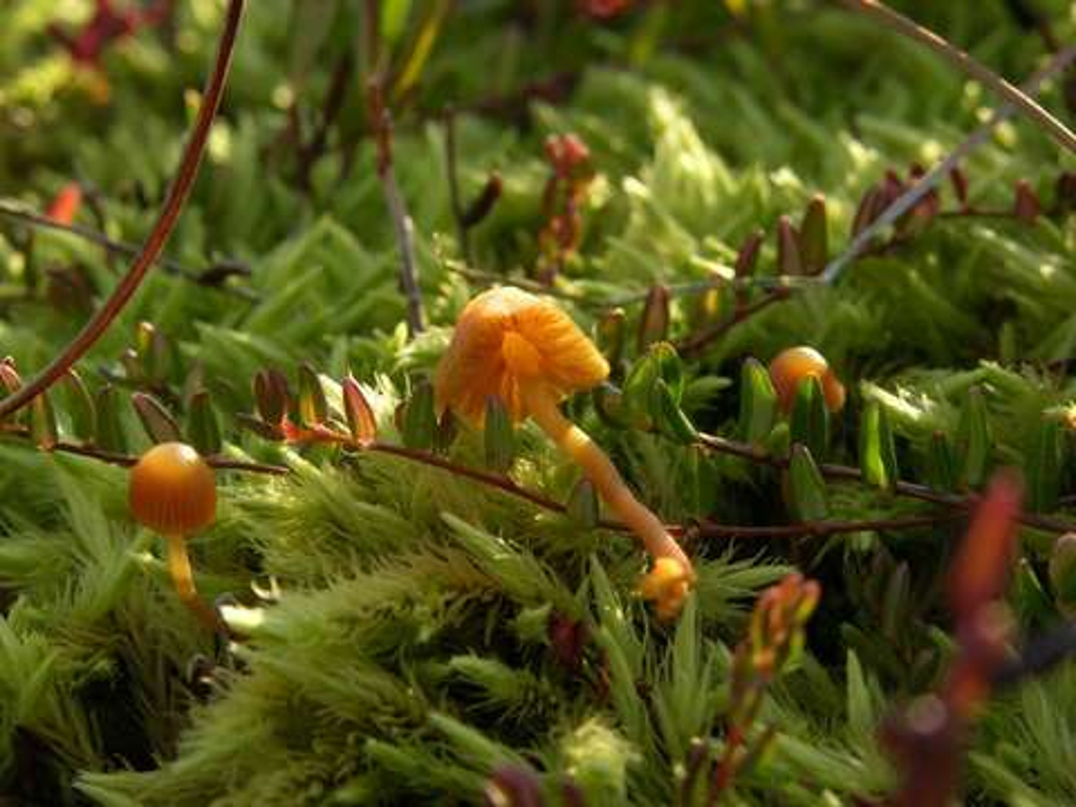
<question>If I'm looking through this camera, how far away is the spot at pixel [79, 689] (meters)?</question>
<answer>Roughly 0.201 meters from the viewpoint.</answer>
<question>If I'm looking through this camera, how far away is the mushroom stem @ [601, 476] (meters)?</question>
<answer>Roughly 0.191 meters from the viewpoint.</answer>
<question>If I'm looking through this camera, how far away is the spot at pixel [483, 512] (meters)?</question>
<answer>Roughly 0.198 meters from the viewpoint.</answer>
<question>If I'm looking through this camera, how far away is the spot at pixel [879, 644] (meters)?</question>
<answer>Roughly 0.196 meters from the viewpoint.</answer>
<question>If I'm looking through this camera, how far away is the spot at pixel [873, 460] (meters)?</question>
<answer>Roughly 0.196 meters from the viewpoint.</answer>
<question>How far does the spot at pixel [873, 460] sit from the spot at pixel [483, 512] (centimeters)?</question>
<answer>3.6 centimeters</answer>
